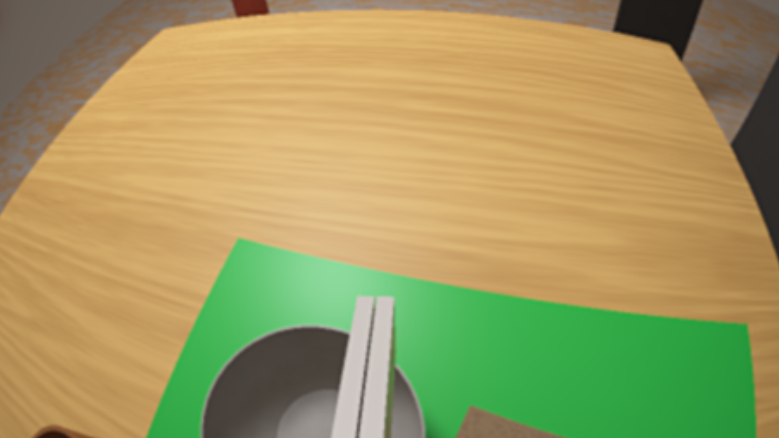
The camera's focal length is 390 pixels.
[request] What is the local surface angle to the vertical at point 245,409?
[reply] 33 degrees
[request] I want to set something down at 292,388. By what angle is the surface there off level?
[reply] 40 degrees
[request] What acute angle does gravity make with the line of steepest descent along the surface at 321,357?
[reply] 34 degrees
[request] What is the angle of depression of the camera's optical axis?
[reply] 53 degrees
